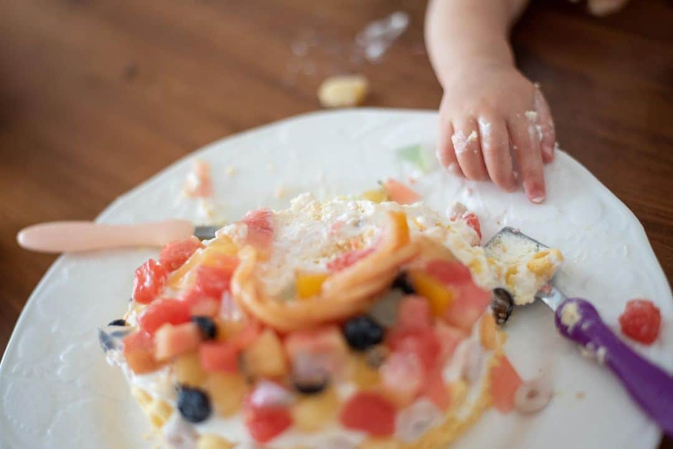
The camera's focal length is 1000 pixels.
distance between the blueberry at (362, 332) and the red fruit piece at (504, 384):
7cm.
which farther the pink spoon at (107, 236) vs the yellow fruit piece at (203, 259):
The pink spoon.
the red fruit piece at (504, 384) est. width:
1cm.
